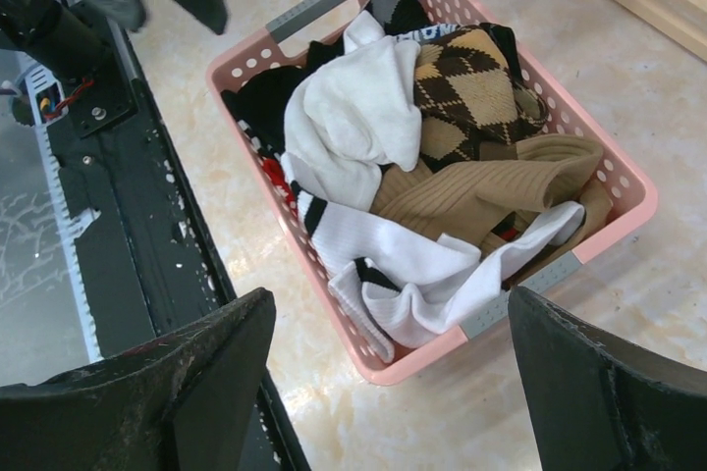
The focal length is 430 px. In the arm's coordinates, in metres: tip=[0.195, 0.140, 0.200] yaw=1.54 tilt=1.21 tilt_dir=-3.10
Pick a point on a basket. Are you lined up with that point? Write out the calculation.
Basket: at (256, 54)
Going straight down, the gripper lands at: (431, 341)
Error right in the image ≈ -0.139 m
Error up in the image ≈ 0.232 m
Image right, in the arm's axes = (cos(yaw), sin(yaw)) = (cos(1.54), sin(1.54)) = (0.031, 1.000)
Image up, in the arm's axes = (-sin(yaw), cos(yaw)) = (-1.000, 0.031)
Move = error right × image right + error up × image up = -0.139 × (0.031, 1.000) + 0.232 × (-1.000, 0.031) = (-0.236, -0.132) m
Goal = tip + move = (0.195, 0.140) + (-0.236, -0.132) = (-0.041, 0.008) m
Distance to move = √((-0.236)² + (-0.132)²) = 0.270 m
Lined up (within 0.02 m)? 0.270 ≥ 0.02, so no
